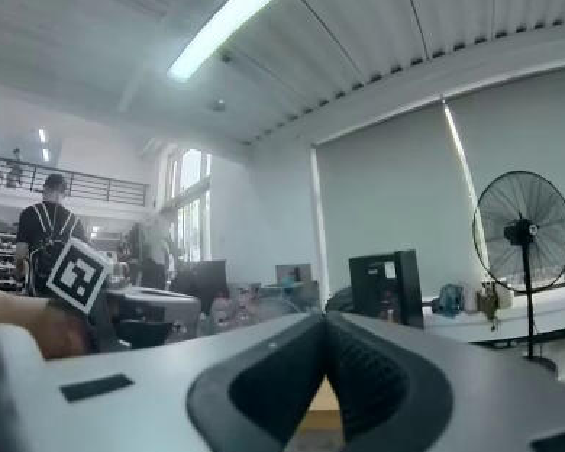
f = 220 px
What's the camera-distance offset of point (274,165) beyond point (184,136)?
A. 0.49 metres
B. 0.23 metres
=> A
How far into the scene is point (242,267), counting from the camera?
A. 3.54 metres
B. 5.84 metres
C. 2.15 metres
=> A
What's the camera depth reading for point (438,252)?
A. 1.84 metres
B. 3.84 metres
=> A
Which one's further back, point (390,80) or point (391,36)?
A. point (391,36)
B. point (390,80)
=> B
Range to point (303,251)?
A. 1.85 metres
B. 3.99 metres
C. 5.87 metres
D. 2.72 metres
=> D
